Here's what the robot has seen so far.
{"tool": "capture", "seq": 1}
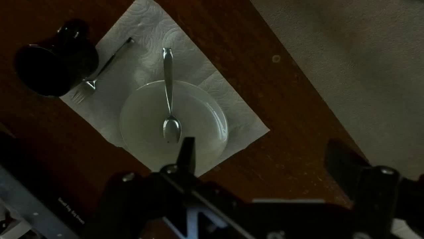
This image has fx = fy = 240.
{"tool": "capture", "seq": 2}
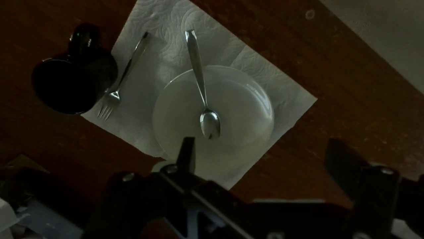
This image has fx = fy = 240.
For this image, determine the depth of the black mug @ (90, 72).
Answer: 32.0 centimeters
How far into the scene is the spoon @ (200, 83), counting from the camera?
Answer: 39.9 centimeters
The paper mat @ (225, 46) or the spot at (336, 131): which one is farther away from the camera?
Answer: The spot at (336, 131)
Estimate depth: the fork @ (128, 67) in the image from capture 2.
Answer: 40.8 centimeters
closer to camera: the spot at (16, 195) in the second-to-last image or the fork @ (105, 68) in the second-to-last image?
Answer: The fork @ (105, 68) in the second-to-last image
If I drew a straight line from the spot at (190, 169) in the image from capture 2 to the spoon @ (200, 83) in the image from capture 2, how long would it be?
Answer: 28.4 centimeters
